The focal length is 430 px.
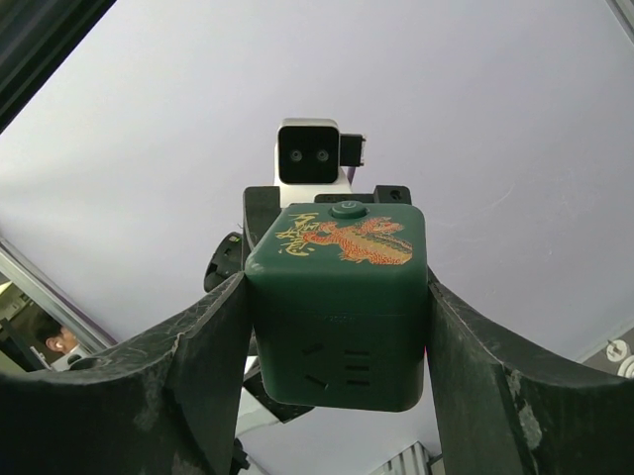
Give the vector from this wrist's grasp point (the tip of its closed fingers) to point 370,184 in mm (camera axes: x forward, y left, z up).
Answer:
(565, -83, 106)

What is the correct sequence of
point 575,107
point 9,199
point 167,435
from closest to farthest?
point 167,435
point 575,107
point 9,199

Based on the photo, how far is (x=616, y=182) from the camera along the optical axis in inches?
26.60

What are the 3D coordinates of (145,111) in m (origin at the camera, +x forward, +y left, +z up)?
(0.713, 0.276, 0.204)

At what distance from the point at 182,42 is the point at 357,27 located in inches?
10.66

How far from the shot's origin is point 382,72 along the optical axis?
0.66 metres

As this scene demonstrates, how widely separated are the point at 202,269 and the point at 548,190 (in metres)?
0.61

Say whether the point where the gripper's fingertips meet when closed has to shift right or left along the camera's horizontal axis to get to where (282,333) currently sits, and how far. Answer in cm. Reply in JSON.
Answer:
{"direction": "left", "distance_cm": 1.9}

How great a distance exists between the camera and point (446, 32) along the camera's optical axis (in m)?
0.64

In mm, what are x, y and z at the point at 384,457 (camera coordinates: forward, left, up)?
(862, -140, -451)

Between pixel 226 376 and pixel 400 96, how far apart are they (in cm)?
63.7

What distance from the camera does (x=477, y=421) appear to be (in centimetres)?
7.7

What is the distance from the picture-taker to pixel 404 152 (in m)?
0.69

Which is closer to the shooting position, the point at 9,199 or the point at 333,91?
the point at 333,91

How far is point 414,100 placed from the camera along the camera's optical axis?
2.201 feet

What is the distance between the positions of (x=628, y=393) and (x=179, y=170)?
753 mm

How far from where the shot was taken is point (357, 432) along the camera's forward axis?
851 mm

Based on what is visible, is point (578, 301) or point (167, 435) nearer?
point (167, 435)

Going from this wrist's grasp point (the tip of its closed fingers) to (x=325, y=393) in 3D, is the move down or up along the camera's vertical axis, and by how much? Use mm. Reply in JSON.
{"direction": "down", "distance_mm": 34}

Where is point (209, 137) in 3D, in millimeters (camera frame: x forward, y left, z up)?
(715, 174, 164)

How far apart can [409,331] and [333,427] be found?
80.8cm

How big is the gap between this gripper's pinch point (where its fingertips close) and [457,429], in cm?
6.6

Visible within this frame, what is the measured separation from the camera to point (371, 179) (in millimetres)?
711

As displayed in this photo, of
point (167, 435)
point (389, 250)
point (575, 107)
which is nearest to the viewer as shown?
point (167, 435)

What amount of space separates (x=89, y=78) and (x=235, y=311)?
2.414ft

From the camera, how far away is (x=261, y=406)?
1.260 ft

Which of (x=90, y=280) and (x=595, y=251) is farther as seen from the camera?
(x=90, y=280)
